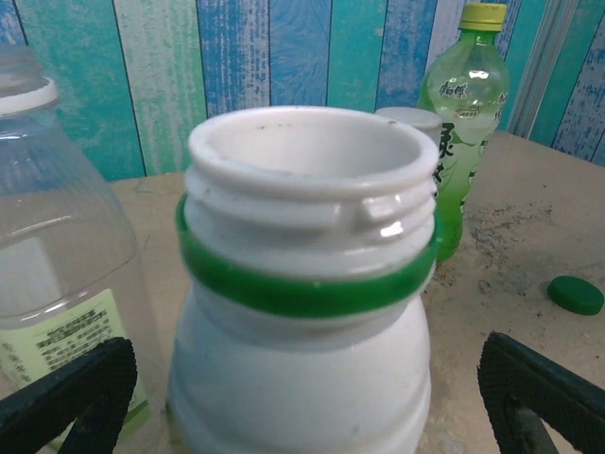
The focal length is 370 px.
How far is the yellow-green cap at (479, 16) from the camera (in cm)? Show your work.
True size ≈ 2.9 cm
Edge pixels: (461, 15), (504, 18)
Size in the image = √((504 − 461)² + (18 − 15)²) = 43 px
Distance = focal length × true size / size in the image = 370 × 2.9 / 43 = 25.0 cm
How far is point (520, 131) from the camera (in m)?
0.779
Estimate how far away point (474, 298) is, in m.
0.322
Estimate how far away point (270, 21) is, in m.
0.499
